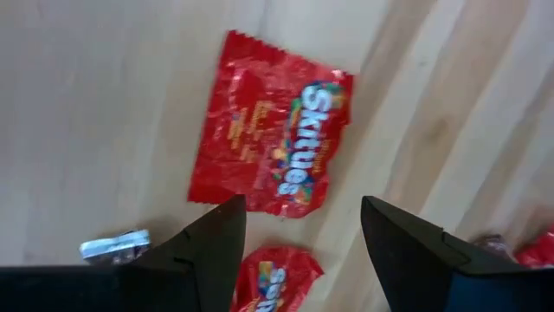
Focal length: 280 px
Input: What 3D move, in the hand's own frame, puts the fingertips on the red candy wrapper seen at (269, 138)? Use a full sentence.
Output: The gripper-frame move from the fingertips to the red candy wrapper seen at (269, 138) is 15 millimetres left, 18 millimetres up and 34 millimetres forward.
